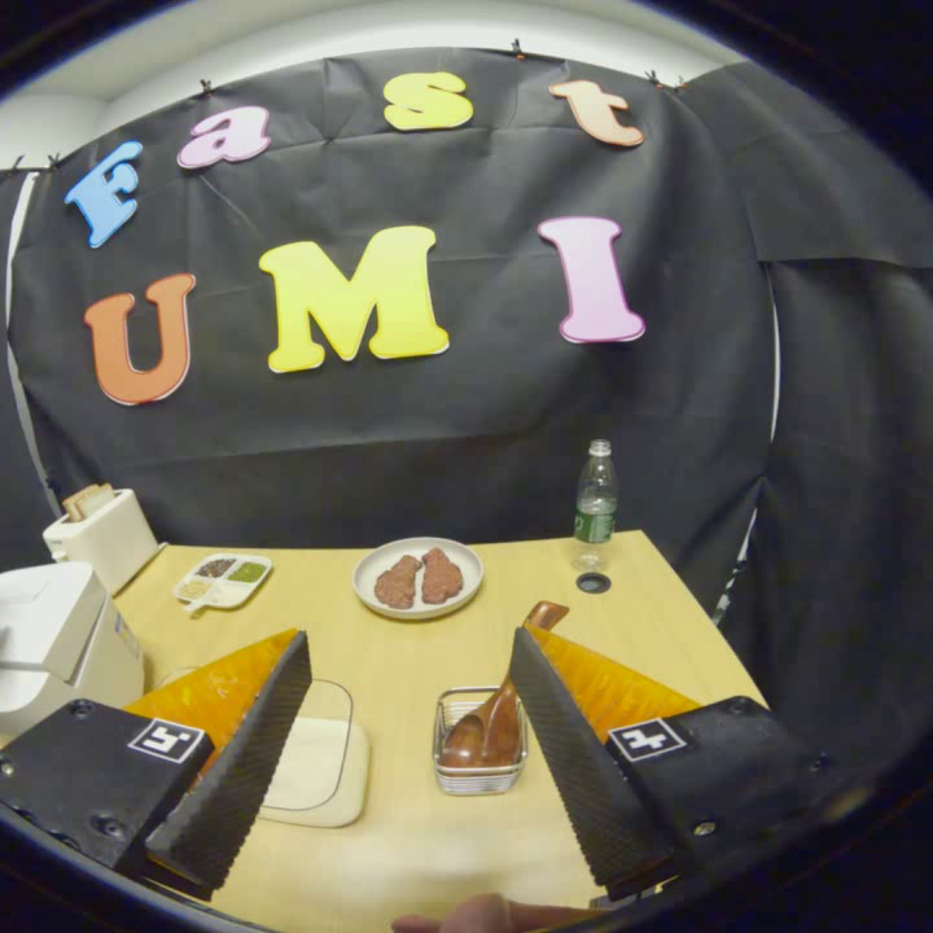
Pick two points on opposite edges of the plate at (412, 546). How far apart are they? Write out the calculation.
True size ≈ 19.7 cm
Edge pixels: (353, 578), (481, 578)
Apparent size = 481 − 353 = 128 px
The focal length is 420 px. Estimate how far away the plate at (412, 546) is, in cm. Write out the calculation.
Distance = focal length × true size ÷ apparent size = 420 × 19.7 ÷ 128 = 64.6 cm
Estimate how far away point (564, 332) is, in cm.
69.8
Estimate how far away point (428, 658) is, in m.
0.457
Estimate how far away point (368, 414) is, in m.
0.779
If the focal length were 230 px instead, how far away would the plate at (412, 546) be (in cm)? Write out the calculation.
Distance = focal length × true size ÷ apparent size = 230 × 19.7 ÷ 128 = 35.4 cm
